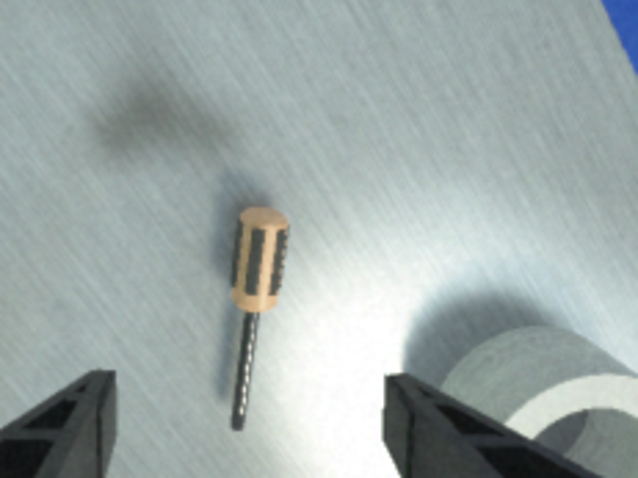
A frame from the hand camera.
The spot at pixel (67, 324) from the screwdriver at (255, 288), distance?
About 4 inches
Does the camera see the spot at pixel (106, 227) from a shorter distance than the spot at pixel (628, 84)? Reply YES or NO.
YES
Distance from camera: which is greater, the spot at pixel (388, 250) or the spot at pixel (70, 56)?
The spot at pixel (388, 250)
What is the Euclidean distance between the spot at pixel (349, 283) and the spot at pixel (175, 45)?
About 6 inches
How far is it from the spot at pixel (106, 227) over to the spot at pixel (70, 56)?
About 3 inches
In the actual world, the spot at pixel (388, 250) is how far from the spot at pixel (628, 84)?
About 6 inches
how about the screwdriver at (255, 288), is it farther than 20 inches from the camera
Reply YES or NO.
NO
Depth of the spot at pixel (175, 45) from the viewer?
About 10 inches
